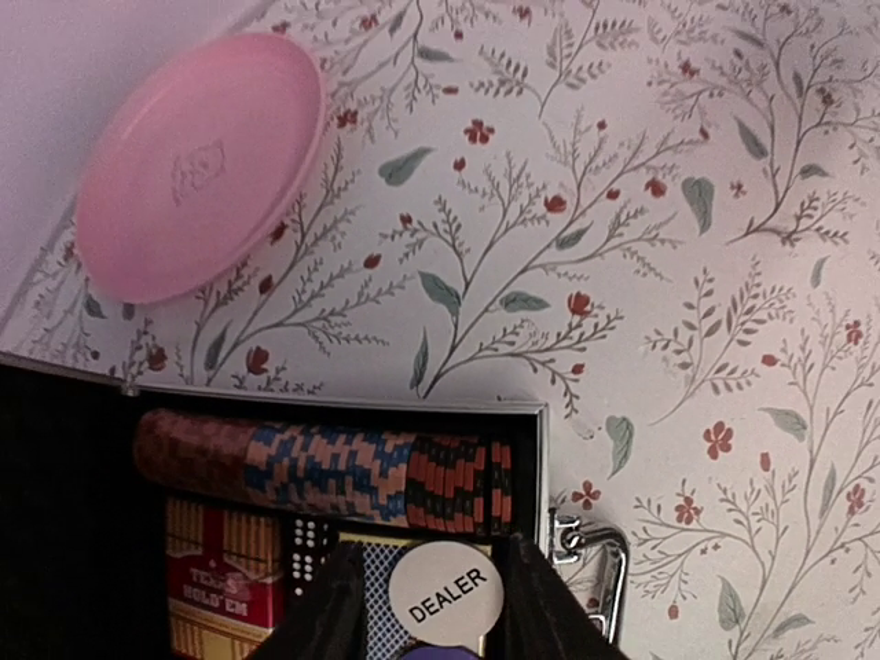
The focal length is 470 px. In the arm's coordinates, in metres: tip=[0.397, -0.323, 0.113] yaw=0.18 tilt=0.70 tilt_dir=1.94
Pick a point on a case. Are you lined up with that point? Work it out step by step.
Case: pixel (542, 454)
Spot straight below the gripper: (467, 512)
Gap right in the picture ≈ 0.027 m
Gap up in the picture ≈ 0.020 m
Picture right, in the arm's axes = (cos(yaw), sin(yaw)) = (cos(0.18), sin(0.18)) = (0.984, 0.179)
Picture up, in the arm's axes = (-sin(yaw), cos(yaw)) = (-0.179, 0.984)
Move = gap right × picture right + gap up × picture up = 0.027 × (0.984, 0.179) + 0.020 × (-0.179, 0.984) = (0.023, 0.025) m
New position = tip + move = (0.397, -0.323) + (0.023, 0.025) = (0.420, -0.298) m
Length of the move = √(0.023² + 0.025²) = 0.034 m
Lined up (within 0.02 m)? 0.034 ≥ 0.02, so no
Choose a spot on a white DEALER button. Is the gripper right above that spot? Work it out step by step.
White DEALER button: pixel (442, 589)
Spot straight below the gripper: (467, 512)
Gap right in the picture ≈ -0.011 m
Gap up in the picture ≈ -0.035 m
Picture right, in the arm's axes = (cos(yaw), sin(yaw)) = (cos(0.18), sin(0.18)) = (0.984, 0.179)
Picture up, in the arm's axes = (-sin(yaw), cos(yaw)) = (-0.179, 0.984)
Move = gap right × picture right + gap up × picture up = -0.011 × (0.984, 0.179) + (-0.035) × (-0.179, 0.984) = (-0.005, -0.036) m
New position = tip + move = (0.397, -0.323) + (-0.005, -0.036) = (0.392, -0.359) m
Length of the move = √((-0.005)² + (-0.036)²) = 0.036 m
Lined up (within 0.02 m)? 0.036 ≥ 0.02, so no
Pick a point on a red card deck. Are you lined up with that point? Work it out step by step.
Red card deck: pixel (220, 585)
Spot straight below the gripper: (467, 512)
Gap right in the picture ≈ -0.120 m
Gap up in the picture ≈ -0.048 m
Picture right, in the arm's axes = (cos(yaw), sin(yaw)) = (cos(0.18), sin(0.18)) = (0.984, 0.179)
Picture up, in the arm's axes = (-sin(yaw), cos(yaw)) = (-0.179, 0.984)
Move = gap right × picture right + gap up × picture up = -0.120 × (0.984, 0.179) + (-0.048) × (-0.179, 0.984) = (-0.109, -0.069) m
New position = tip + move = (0.397, -0.323) + (-0.109, -0.069) = (0.288, -0.392) m
Length of the move = √((-0.109)² + (-0.069)²) = 0.129 m
Lined up (within 0.02 m)? 0.129 ≥ 0.02, so no
